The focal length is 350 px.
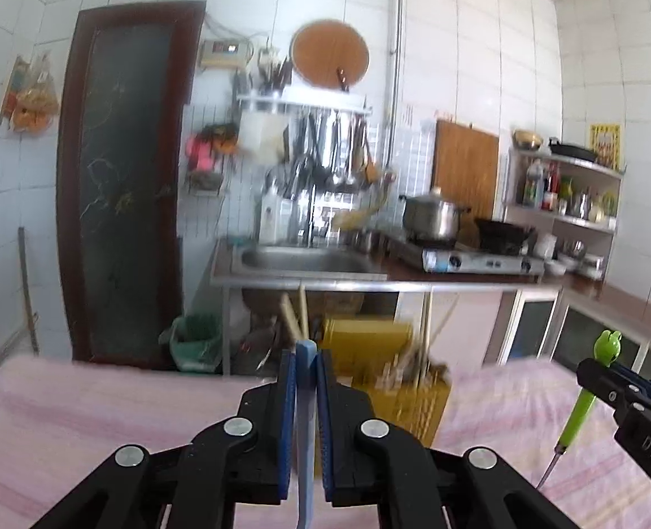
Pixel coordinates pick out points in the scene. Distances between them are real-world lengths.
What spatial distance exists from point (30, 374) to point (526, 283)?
1.640 meters

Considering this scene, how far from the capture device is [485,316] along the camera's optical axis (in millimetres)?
1370

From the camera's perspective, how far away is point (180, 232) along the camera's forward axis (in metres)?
1.470

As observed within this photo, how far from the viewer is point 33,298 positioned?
1.330 meters

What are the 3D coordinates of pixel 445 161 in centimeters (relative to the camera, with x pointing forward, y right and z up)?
(167.4, 62.0, 53.3)

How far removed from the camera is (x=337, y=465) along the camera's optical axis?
69 millimetres

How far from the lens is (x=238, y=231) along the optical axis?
60.05 inches

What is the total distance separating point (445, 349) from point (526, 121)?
4.954 ft

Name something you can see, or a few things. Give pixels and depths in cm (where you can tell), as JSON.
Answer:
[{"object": "striped tablecloth", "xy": [51, 424], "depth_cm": 30.2}, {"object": "fork", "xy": [588, 401], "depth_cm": 16.2}, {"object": "yellow perforated utensil holder", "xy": [396, 367], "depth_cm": 39.2}, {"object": "sink counter", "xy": [305, 266]}, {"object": "dark door", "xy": [119, 187], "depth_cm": 135.8}, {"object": "light blue spoon", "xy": [304, 480]}]

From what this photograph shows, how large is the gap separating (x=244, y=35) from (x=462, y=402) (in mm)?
1592

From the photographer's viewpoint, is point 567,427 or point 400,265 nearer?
point 567,427

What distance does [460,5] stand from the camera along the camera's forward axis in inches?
58.59

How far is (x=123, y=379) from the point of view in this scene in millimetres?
436

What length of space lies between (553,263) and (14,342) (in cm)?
281.1

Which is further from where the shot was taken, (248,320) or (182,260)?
(182,260)

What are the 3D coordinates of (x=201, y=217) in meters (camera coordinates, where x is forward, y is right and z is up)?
(1.473, -0.549, 0.214)

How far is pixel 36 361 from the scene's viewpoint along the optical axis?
15.92 inches

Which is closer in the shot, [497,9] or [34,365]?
[34,365]
